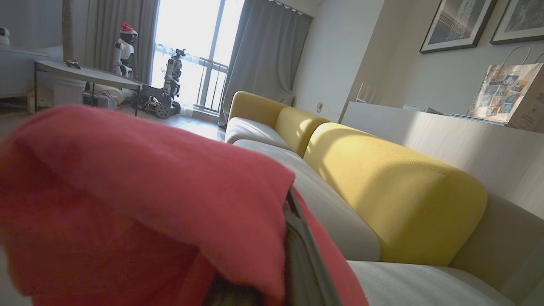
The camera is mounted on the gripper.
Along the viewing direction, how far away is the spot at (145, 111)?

Estimated at 9.7 feet.

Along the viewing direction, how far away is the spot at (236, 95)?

Estimated at 9.4 feet.

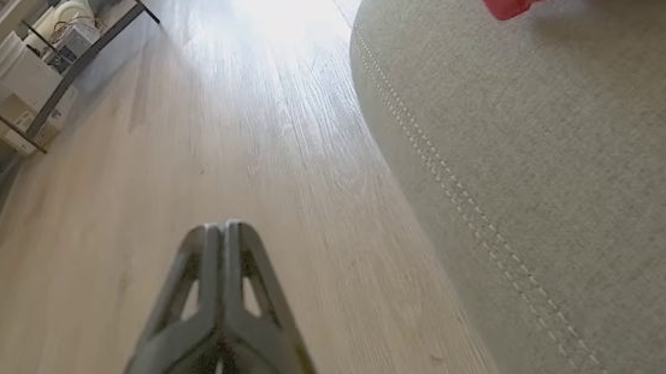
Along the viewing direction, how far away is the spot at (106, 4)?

Estimated at 10.8 feet.

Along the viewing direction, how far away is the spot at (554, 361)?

Estimated at 0.8 feet.

